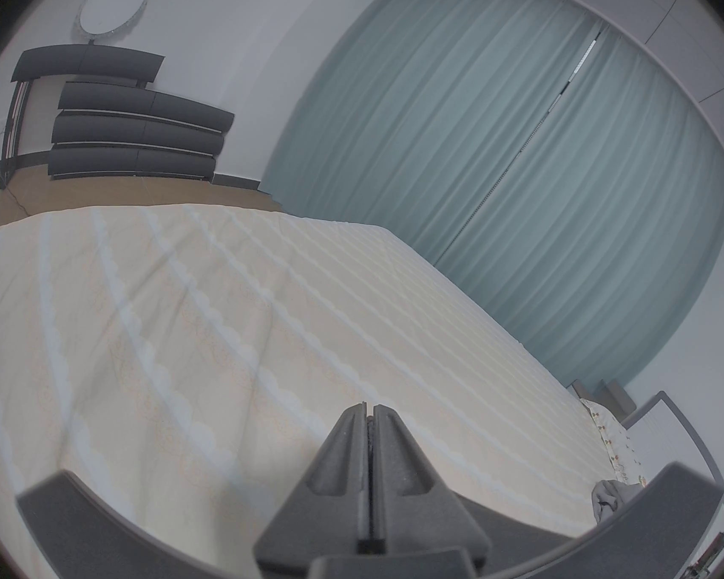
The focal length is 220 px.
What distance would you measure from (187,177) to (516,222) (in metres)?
2.20

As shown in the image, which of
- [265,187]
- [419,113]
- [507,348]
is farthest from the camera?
[265,187]

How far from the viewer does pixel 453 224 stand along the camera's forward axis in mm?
1230

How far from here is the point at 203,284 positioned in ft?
0.73

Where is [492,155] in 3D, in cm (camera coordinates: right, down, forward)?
(74.0, -78.5, 103.9)

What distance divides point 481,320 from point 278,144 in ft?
6.65

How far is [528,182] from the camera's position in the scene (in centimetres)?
98.0

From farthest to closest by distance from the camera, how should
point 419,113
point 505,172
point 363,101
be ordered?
point 363,101
point 419,113
point 505,172

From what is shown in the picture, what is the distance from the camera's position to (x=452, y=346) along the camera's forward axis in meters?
0.45

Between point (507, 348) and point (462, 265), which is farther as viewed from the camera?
point (462, 265)

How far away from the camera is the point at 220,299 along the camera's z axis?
22.1cm

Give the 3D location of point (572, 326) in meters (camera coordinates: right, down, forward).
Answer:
(1.296, 0.217, 1.007)

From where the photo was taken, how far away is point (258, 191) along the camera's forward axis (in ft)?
6.03

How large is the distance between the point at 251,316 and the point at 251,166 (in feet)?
6.35

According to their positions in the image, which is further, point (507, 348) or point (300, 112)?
point (300, 112)

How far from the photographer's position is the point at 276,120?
57.95 inches

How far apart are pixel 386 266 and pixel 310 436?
1.729 feet

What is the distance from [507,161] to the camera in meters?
1.01

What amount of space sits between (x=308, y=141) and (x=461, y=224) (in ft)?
4.36

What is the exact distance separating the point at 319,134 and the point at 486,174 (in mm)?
1248

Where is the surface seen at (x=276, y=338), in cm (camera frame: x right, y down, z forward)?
(-9.2, 5.2, 22.6)

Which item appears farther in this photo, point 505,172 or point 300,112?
point 300,112

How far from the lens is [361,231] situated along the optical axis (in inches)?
31.91
